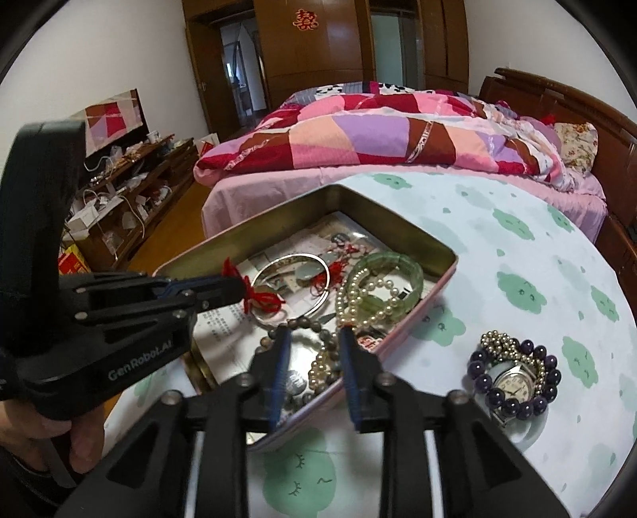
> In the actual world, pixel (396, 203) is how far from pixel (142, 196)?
Approximately 1802 millimeters.
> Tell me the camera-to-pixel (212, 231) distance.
837 millimeters from the camera.
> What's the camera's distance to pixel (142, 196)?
Somewhere near 1405 millimeters.
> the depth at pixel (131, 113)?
Around 1270 millimeters.
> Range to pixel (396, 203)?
The camera is 288 millimeters from pixel (396, 203).
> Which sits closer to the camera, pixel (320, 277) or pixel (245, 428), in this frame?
That's pixel (245, 428).
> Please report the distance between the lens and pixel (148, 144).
Maybe 1413 millimeters.
